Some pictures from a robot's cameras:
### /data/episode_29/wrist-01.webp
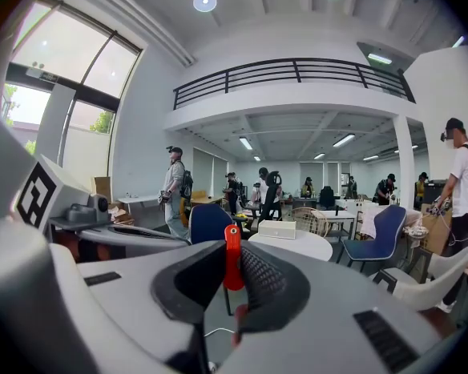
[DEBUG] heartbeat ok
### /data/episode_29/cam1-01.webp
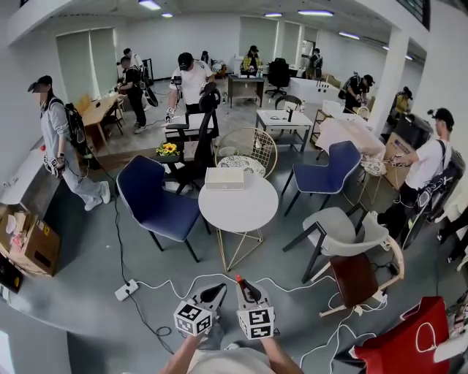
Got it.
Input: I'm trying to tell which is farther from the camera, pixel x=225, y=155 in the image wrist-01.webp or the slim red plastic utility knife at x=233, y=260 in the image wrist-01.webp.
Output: Pixel x=225, y=155 in the image wrist-01.webp
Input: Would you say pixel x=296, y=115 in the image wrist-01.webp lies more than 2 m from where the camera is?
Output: Yep
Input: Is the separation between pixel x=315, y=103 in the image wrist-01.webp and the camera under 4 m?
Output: Yep
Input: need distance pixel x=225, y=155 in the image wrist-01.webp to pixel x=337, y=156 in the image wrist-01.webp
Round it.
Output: About 5.5 m
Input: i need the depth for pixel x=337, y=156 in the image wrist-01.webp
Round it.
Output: About 4.5 m
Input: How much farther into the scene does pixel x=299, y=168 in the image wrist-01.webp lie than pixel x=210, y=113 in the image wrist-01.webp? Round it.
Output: About 3.1 m
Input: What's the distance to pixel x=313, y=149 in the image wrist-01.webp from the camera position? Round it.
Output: About 4.7 m
